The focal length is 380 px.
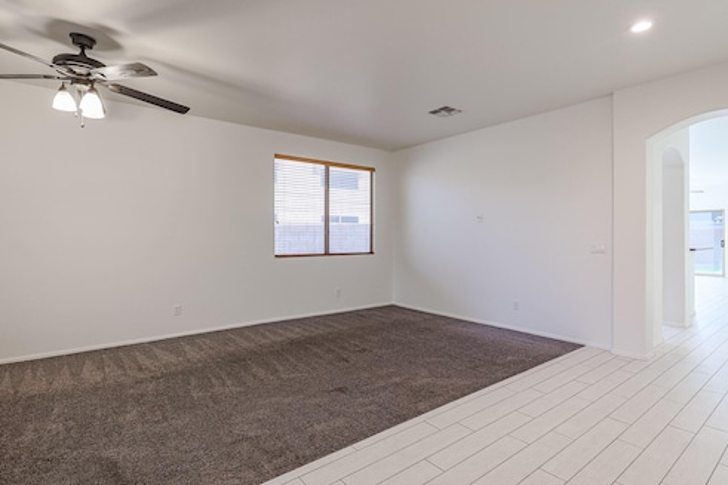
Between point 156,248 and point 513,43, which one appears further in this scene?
point 156,248

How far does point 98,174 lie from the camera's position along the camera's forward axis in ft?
14.8

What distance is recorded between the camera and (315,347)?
446cm

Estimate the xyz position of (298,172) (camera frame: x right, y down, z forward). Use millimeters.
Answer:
(-987, -1094, 5998)

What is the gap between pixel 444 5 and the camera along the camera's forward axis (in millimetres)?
2442

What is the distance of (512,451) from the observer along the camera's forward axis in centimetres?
225

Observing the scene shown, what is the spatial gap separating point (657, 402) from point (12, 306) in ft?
19.6

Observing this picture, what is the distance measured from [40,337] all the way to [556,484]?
496cm

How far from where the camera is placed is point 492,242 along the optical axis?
5283 mm

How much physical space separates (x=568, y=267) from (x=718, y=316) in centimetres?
327

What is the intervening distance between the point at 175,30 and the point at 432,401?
3390 millimetres

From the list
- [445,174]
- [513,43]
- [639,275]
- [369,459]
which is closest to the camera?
[369,459]

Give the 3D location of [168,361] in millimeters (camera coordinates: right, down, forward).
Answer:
(-1982, 1208, 4107)

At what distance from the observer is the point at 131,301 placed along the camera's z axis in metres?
4.75

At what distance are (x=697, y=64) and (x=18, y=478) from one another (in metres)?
5.67

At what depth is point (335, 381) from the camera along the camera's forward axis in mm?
3439

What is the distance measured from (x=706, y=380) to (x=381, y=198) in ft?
16.3

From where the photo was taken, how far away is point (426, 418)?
2.70m

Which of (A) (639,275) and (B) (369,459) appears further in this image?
(A) (639,275)

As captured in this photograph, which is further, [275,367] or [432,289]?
[432,289]

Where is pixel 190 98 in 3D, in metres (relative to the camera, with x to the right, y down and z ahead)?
(-1.91, -1.61, 4.36)

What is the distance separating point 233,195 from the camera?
5.38m

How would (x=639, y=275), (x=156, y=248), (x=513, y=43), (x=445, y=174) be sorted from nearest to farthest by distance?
(x=513, y=43) < (x=639, y=275) < (x=156, y=248) < (x=445, y=174)
